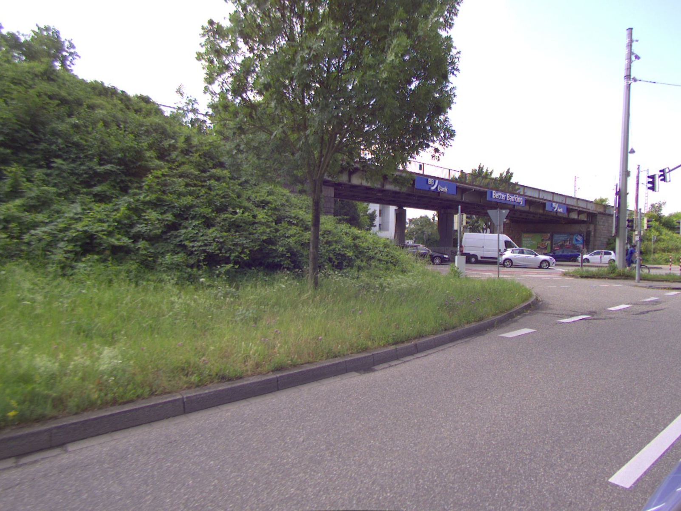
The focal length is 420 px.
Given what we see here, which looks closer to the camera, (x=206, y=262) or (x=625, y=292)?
(x=206, y=262)

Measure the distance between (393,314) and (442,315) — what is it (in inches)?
54.2

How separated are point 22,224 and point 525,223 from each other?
55.3 metres

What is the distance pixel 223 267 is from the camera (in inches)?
435

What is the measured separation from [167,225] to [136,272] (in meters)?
2.33

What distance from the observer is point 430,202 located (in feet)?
131

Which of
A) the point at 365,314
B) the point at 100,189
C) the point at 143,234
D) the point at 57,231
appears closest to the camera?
the point at 365,314

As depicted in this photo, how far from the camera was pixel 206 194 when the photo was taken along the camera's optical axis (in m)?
13.7

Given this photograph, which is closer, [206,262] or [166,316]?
[166,316]

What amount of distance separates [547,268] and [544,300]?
17.1m

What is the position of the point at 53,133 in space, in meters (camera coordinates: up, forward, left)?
(3.34, 12.27, 8.13)

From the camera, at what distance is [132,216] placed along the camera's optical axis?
1078 centimetres

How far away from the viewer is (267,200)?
14.9 m

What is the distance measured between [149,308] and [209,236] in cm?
362

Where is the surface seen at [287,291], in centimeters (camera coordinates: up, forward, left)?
(-80, 993, 124)

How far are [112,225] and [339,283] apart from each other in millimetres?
5574

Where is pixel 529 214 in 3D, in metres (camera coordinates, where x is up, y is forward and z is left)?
(4.77, 50.75, -23.13)

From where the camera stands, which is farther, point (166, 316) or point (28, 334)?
point (166, 316)

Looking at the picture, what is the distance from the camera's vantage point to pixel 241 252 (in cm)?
1186

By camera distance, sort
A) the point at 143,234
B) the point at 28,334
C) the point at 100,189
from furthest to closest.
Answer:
the point at 100,189, the point at 143,234, the point at 28,334

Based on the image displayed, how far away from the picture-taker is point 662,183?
27.5 metres

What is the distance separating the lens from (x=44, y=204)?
10.6 m

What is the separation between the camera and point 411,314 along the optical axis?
764cm
